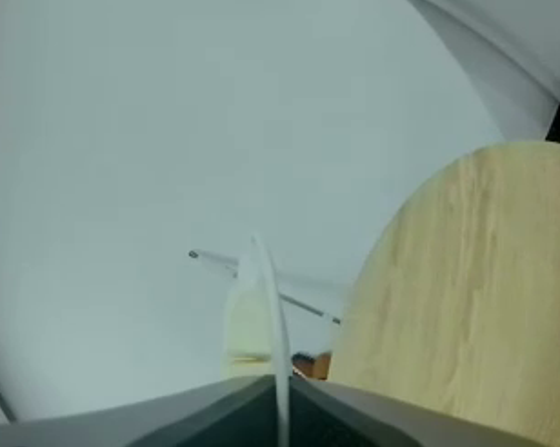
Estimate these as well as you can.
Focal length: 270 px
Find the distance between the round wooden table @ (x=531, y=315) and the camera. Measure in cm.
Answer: 17.3 centimetres.
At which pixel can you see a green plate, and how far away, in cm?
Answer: Green plate not visible.
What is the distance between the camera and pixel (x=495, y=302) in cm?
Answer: 21.9 centimetres.
